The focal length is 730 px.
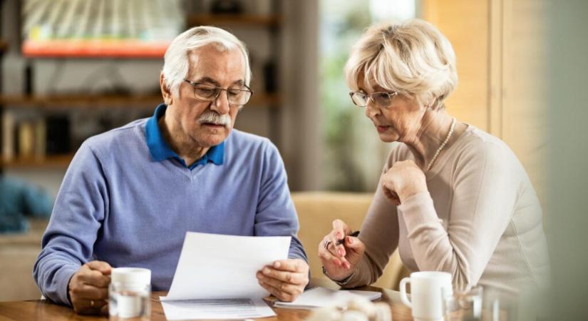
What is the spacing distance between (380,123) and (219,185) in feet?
1.45

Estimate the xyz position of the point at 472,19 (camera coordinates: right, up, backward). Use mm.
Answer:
(782, 615, -3211)

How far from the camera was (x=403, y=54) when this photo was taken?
5.21ft

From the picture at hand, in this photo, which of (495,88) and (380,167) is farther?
(380,167)

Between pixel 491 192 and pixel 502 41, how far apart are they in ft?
5.54

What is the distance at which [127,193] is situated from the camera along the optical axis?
1.73 meters

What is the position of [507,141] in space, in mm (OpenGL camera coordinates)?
(730, 64, -2508)

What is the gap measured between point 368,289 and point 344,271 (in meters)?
0.08

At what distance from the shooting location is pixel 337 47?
502 cm

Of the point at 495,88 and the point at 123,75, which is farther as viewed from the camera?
the point at 123,75

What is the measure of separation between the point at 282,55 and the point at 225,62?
3946 mm

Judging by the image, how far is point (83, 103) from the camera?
17.2ft

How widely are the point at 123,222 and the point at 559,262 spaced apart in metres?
1.31

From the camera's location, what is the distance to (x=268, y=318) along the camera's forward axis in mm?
1352

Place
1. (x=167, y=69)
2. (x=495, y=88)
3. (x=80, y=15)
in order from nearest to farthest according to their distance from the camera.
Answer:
(x=167, y=69) < (x=495, y=88) < (x=80, y=15)

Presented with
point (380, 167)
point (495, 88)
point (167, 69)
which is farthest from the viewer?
point (380, 167)

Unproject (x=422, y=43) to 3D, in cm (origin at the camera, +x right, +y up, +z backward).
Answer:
(28, 25, -160)

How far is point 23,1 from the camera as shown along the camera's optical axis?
5.29 meters

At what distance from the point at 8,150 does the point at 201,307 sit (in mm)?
4174

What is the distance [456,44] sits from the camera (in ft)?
10.7

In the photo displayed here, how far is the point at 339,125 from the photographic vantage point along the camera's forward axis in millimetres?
5043

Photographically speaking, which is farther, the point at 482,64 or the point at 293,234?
the point at 482,64

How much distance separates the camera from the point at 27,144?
5.20 meters
